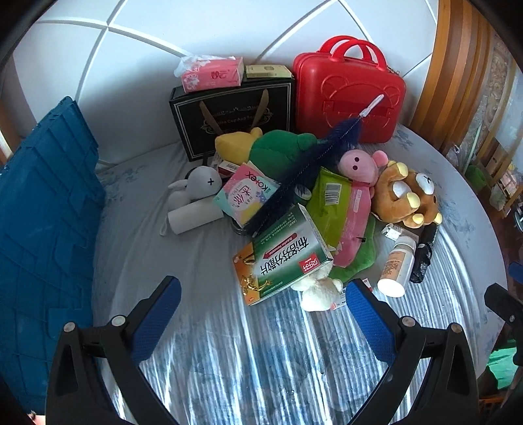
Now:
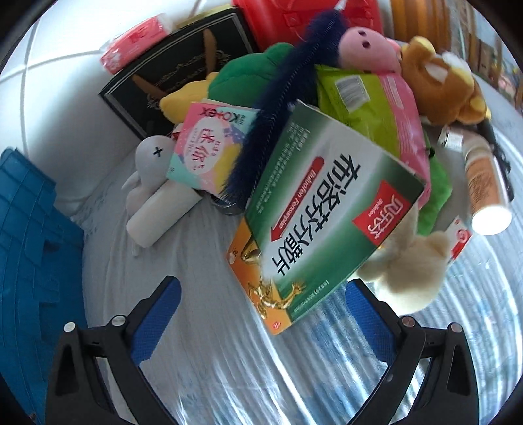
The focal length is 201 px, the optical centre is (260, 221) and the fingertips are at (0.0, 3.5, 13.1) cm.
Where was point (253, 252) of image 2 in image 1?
[251, 260]
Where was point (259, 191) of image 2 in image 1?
[265, 234]
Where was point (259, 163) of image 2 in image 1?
[266, 216]
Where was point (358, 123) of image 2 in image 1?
[326, 214]
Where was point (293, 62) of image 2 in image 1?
[308, 157]
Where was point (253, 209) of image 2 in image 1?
[258, 241]
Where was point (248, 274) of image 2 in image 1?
[244, 270]
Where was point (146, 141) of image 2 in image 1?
[203, 169]
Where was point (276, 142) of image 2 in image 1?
[281, 215]
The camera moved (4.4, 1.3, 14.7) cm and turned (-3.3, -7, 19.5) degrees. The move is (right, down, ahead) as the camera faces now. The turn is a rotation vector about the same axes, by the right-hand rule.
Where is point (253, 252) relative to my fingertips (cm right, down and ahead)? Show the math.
Match in image 1: (251, 260)
Lens distortion: small
Without the rotation = (251, 260) rotated by (3.3, 7, -19.5) degrees = (287, 245)
Parallax in x = 287 - 253 = 34 px
Pixels from centre = 287 - 260 = 27 px
Depth = (focal length * move right - pixels from centre * move ahead) / parallax = (201 * 4.4 - 27 * 14.7) / 34 = (884.4 - 396.9) / 34 = 487.5 / 34 = 14.3 cm
Right of the camera = (x - centre x) * depth / focal length = (253 - 260) * 14.3 / 201 = -0.5 cm
Down from the camera = (y - centre y) * depth / focal length = (252 - 221) * 14.3 / 201 = 2.2 cm
From the fingertips = (right, down, depth) - fingertips = (-0.5, 2.2, 14.3) - (0.0, 3.5, 13.1) = (-0.5, -1.3, 1.2) cm
Between the fingers? no
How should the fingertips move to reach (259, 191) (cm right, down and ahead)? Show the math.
Match in image 1: (265, 234)
Lens distortion: small
Without the rotation = (265, 234) rotated by (3.3, 7, -19.5) degrees = (291, 216)
Parallax in x = 291 - 259 = 32 px
Pixels from centre = 291 - 260 = 31 px
Depth = (focal length * move right - pixels from centre * move ahead) / parallax = (201 * 4.4 - 31 * 14.7) / 32 = (884.4 - 455.7) / 32 = 428.7 / 32 = 13.4 cm
Right of the camera = (x - centre x) * depth / focal length = (259 - 260) * 13.4 / 201 = -0.1 cm
Down from the camera = (y - centre y) * depth / focal length = (191 - 221) * 13.4 / 201 = -2.0 cm
From the fingertips = (right, down, depth) - fingertips = (-0.1, -2.0, 13.4) - (0.0, 3.5, 13.1) = (-0.1, -5.5, 0.3) cm
Between the fingers? no
